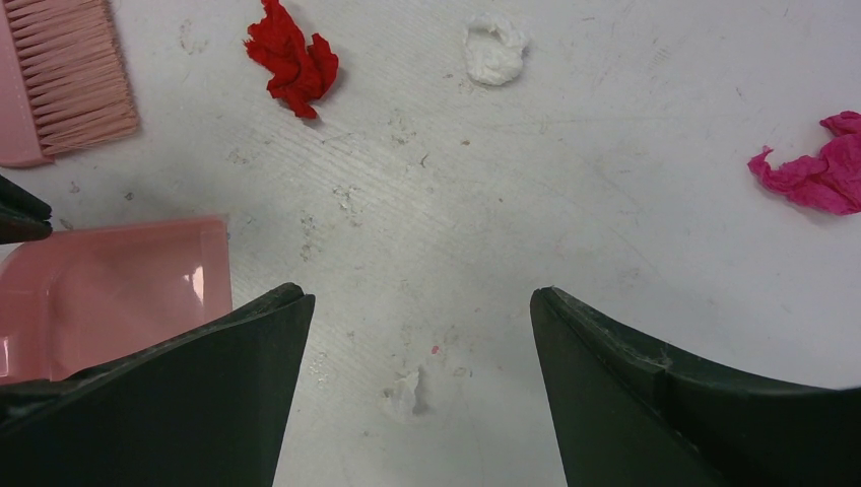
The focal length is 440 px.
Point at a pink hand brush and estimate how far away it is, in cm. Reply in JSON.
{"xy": [67, 106], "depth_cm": 28.7}
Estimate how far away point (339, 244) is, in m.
0.279
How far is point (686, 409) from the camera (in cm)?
6.3
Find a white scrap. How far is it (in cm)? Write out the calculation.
Pixel: (494, 41)
Opposite edges: (464, 43), (521, 55)
Size in the image = sqrt((521 - 464)^2 + (55 - 43)^2) = 58 px
Physical size: about 3.8 cm
Distance from the camera = focal length * physical size / size in the image = 440 * 3.8 / 58 = 28.8 cm
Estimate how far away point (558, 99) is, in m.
0.282
